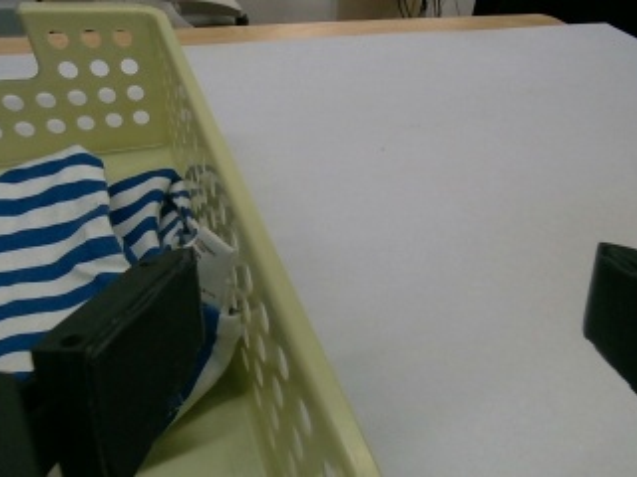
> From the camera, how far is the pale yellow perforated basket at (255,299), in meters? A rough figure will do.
0.13 m
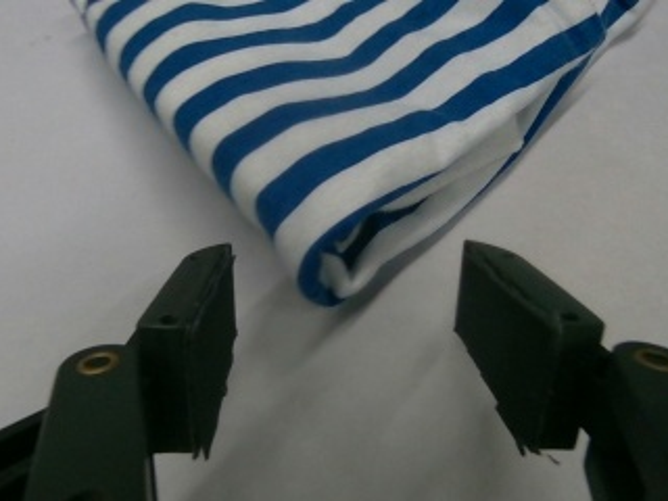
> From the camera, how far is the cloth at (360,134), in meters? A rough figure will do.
0.11 m
